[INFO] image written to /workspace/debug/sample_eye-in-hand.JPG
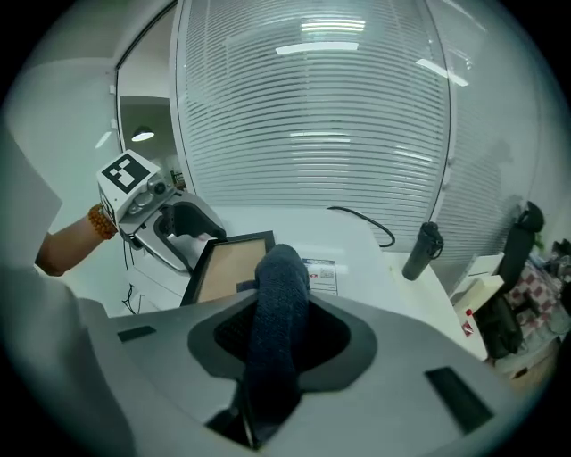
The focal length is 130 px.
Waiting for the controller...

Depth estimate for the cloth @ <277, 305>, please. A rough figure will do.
7 centimeters

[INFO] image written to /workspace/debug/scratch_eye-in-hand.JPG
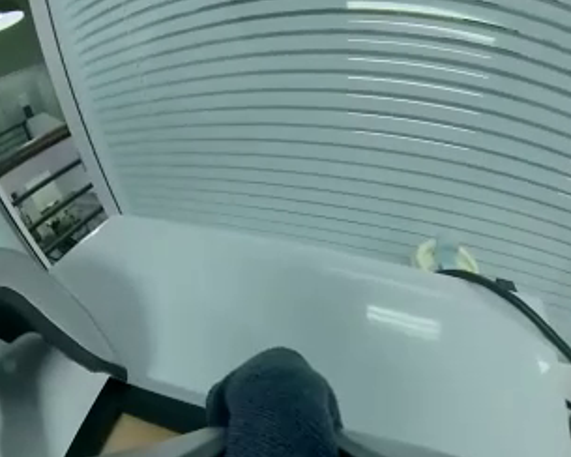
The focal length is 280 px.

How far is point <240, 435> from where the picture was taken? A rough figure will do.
7 centimeters

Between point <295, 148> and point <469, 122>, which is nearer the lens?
Point <469, 122>

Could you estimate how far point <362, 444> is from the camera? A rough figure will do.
7 centimeters

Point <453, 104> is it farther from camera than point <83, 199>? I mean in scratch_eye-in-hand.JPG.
No

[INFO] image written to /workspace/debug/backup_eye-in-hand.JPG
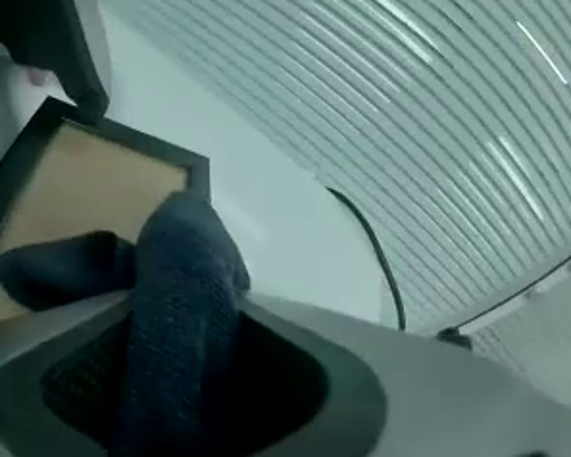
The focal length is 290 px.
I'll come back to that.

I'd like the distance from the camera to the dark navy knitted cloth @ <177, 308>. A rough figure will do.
8 centimeters

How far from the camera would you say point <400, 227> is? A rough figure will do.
53 centimeters

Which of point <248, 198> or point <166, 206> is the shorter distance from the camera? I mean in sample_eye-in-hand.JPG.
Point <166, 206>

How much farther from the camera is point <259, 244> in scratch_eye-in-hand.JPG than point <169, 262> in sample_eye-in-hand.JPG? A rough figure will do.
11 centimeters

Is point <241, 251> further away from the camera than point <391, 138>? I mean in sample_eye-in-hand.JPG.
No

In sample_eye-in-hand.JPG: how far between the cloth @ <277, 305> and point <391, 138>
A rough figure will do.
56 centimeters

